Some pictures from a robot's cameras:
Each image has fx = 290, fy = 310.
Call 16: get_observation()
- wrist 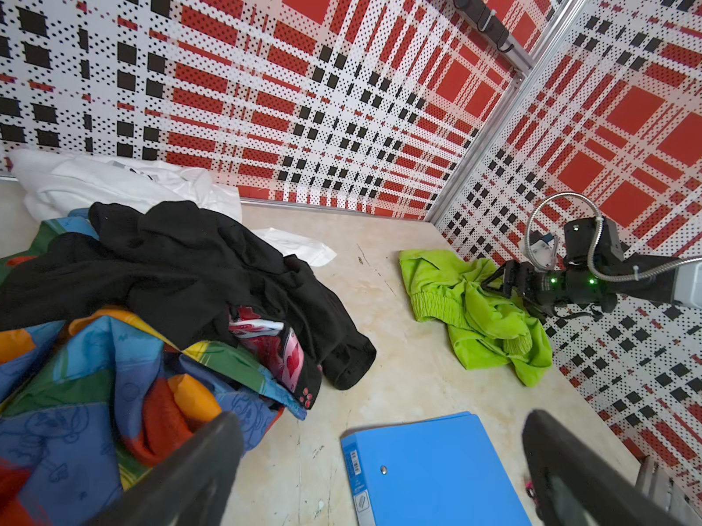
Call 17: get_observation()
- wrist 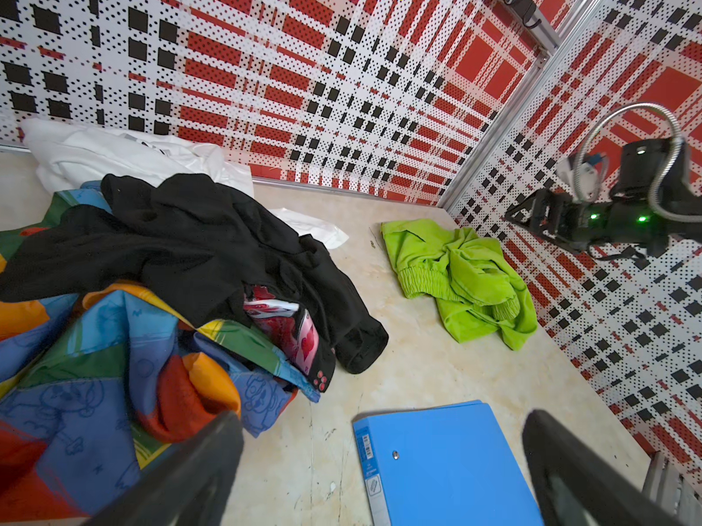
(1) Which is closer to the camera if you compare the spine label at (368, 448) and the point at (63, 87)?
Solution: the spine label at (368, 448)
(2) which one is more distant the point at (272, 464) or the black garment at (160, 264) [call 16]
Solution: the point at (272, 464)
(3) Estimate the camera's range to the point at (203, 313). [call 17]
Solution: ~0.218 m
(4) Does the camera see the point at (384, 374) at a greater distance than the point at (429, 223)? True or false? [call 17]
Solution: false
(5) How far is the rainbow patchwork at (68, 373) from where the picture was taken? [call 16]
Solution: ~0.214 m
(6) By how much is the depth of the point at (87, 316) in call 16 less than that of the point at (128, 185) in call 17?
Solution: 0.057 m
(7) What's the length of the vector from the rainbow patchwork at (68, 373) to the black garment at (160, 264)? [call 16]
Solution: ~0.082 m
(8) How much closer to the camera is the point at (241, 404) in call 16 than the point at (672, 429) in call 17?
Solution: 0.279 m
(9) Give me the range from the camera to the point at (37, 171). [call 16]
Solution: ~0.364 m
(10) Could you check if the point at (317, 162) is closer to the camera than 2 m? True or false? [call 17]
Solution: true
